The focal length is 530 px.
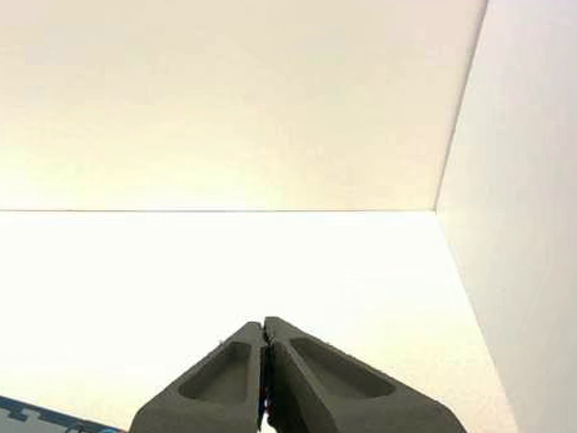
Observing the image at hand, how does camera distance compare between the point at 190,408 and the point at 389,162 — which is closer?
the point at 190,408

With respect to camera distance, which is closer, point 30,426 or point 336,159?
point 30,426

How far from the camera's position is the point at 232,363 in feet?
0.34

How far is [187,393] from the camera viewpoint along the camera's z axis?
88 mm

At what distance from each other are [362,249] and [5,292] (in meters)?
0.44

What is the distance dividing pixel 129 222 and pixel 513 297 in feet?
1.55

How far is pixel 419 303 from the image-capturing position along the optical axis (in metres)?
0.62

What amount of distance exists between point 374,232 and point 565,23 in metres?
0.33

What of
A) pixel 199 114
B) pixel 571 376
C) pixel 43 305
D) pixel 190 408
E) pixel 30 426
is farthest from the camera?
pixel 199 114

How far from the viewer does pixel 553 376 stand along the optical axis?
1.526ft

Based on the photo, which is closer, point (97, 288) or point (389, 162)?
point (97, 288)

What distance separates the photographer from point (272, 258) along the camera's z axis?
2.178ft

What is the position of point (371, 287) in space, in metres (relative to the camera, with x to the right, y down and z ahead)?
(0.094, 0.083, 0.634)

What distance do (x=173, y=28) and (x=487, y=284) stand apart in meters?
0.45

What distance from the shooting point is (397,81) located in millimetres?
662

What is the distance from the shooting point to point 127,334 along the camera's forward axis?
1.822 ft

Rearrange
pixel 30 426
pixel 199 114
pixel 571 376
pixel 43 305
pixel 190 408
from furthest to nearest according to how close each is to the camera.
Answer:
pixel 199 114, pixel 43 305, pixel 571 376, pixel 30 426, pixel 190 408

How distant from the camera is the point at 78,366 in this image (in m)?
0.52

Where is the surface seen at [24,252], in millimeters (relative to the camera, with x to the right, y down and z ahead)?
(-340, 46, 651)

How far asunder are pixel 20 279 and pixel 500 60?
0.59 m

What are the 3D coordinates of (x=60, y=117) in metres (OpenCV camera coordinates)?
(-0.289, -0.127, 0.654)

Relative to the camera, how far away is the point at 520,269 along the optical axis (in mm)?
529

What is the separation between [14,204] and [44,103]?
0.17 meters
